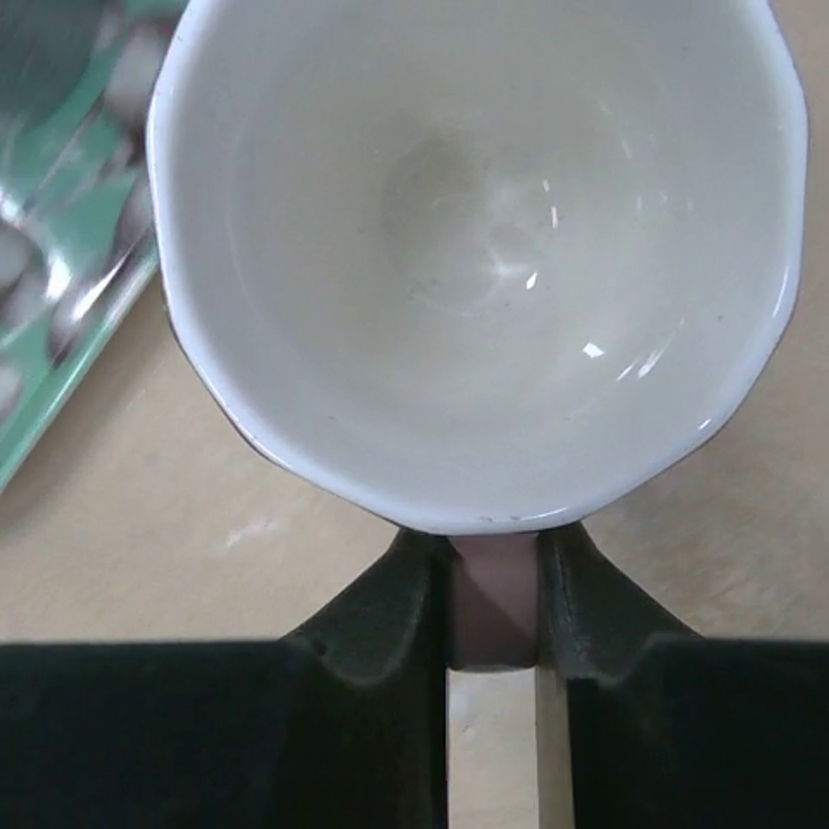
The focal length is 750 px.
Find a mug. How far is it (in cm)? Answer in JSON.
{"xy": [477, 185], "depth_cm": 12.3}
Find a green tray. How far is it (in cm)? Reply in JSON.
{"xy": [30, 220], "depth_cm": 19.8}
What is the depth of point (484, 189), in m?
0.123
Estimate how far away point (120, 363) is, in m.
0.213
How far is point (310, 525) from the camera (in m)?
0.231
